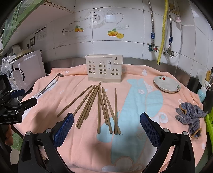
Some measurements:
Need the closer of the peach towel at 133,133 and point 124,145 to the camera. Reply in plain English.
point 124,145
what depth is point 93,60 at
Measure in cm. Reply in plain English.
39.0 centimetres or so.
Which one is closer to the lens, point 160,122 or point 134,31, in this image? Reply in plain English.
I'd say point 160,122.
